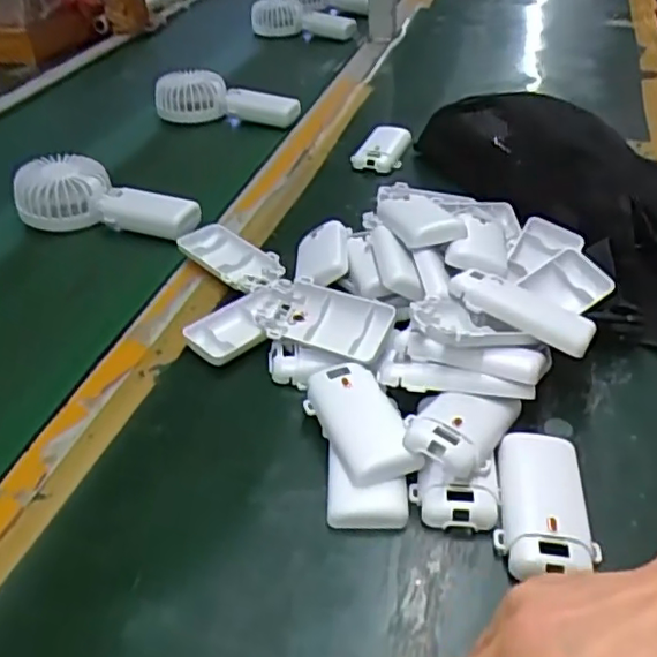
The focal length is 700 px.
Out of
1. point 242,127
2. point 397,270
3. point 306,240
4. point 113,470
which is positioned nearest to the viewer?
point 113,470

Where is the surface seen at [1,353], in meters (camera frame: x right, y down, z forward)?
(-0.300, 0.023, 0.643)

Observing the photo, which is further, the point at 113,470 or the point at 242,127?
the point at 242,127

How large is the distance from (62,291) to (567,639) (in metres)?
0.57

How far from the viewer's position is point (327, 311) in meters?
0.48

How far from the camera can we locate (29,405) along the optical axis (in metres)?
0.61

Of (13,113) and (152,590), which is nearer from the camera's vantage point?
(152,590)

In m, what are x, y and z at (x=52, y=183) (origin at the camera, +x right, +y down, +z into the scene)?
(-0.261, -0.137, 0.661)

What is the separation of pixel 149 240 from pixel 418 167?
293mm

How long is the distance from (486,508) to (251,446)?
0.474ft

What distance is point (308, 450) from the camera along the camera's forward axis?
422 millimetres

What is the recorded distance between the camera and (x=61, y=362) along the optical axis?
2.010 ft

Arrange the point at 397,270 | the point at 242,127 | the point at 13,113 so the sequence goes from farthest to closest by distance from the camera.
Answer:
the point at 13,113 → the point at 242,127 → the point at 397,270

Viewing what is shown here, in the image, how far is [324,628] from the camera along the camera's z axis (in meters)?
0.33

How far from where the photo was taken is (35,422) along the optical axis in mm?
594

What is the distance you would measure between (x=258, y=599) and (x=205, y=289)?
0.28 metres

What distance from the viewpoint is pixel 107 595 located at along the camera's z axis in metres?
0.35

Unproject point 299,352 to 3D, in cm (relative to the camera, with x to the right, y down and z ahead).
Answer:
(-2.0, 1.6, 47.1)

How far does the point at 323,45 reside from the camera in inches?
48.76

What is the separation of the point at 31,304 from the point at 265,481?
0.37 m

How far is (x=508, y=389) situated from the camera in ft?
1.36

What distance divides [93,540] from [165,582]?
48 millimetres
